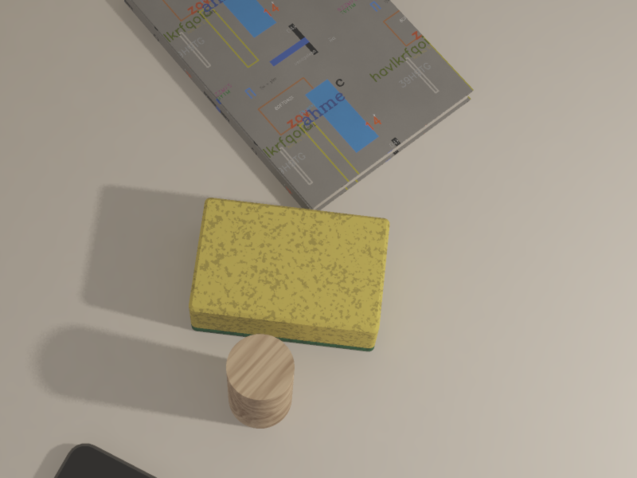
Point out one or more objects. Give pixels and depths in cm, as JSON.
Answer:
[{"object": "sponge", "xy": [289, 274], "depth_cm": 79.9}]

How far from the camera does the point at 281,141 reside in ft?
2.81

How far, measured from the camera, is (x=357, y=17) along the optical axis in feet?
2.92

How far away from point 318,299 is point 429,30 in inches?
8.38

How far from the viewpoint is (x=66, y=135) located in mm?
868

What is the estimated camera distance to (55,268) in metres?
0.84

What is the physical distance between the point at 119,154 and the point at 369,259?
0.17 m

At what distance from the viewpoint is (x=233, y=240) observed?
31.70 inches

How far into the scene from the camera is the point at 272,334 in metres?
0.81

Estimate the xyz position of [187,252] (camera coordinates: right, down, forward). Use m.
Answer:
(-0.078, 0.008, 0.843)

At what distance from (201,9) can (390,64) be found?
12.4cm

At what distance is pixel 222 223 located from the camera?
80.9 centimetres

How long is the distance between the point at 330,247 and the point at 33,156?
197mm

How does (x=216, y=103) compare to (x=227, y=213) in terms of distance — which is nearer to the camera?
(x=227, y=213)

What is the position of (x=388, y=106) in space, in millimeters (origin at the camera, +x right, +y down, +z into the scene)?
(43, -82, 869)

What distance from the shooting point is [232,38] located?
0.88 meters

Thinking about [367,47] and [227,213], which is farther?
[367,47]
